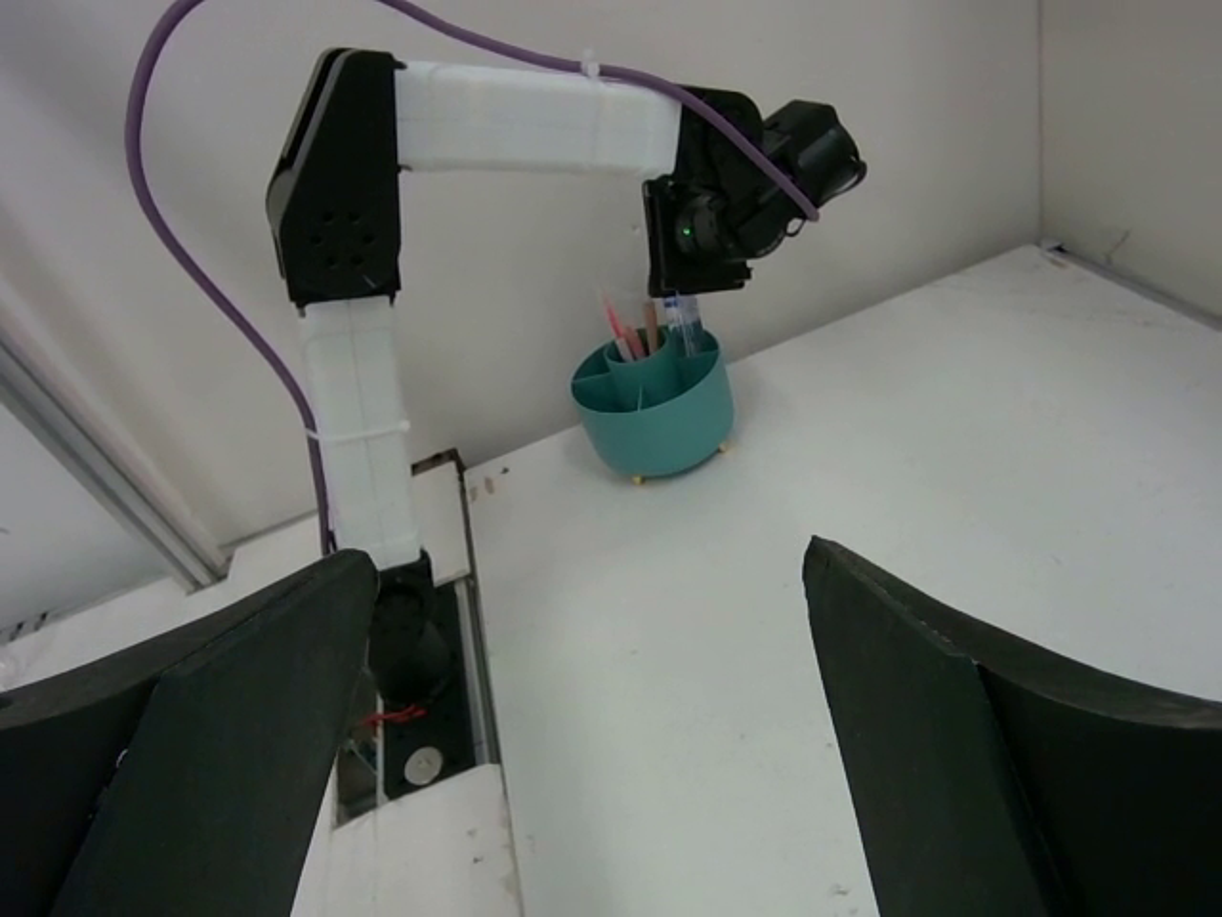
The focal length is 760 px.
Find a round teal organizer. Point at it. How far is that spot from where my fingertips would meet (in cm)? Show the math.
Where the fingertips would meet: at (588, 561), depth ≈ 14.9 cm
Round teal organizer: at (655, 411), depth ≈ 65.8 cm
Ahead = object depth − fingertip depth = 65.8 − 14.9 = 50.9 cm
Right of the fingertips ≈ 4.1 cm
Down from the fingertips ≈ -6.5 cm
Straight-line distance = √(ahead² + right² + down²) = √(50.9² + 4.1² + (-6.5)²) = 51.5 cm
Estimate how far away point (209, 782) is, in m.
0.089
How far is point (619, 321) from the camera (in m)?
0.830
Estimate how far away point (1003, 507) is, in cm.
58.2
